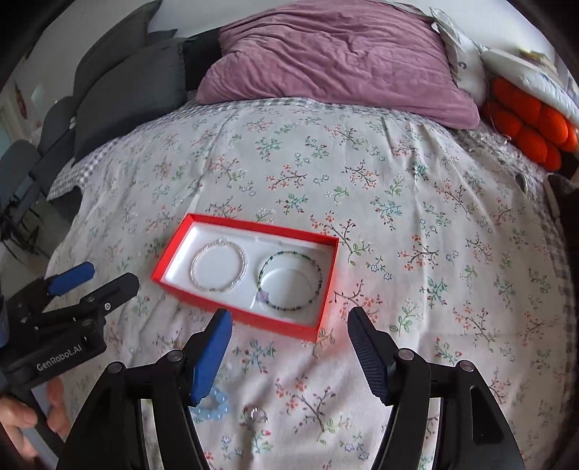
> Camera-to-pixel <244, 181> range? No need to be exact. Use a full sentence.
Pixel <244, 181> sits 33 cm from the camera.
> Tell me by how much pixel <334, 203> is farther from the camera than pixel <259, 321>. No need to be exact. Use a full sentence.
Relative to the camera, pixel <334, 203> is deeper than pixel <259, 321> by 10 cm.
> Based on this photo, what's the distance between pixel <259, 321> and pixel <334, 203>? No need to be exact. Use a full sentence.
The 3D distance between pixel <259, 321> and pixel <334, 203> comes to 19 cm.
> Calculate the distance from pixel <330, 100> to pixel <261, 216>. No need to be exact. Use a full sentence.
The direct distance between pixel <330, 100> and pixel <261, 216> works out to 40 cm.
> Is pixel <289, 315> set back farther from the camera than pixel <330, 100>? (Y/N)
N.
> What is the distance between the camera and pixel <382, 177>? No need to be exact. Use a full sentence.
Along the camera's viewing axis, pixel <382, 177> is 31 cm out.
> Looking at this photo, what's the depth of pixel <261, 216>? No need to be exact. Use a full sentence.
Pixel <261, 216> sits 30 cm from the camera.
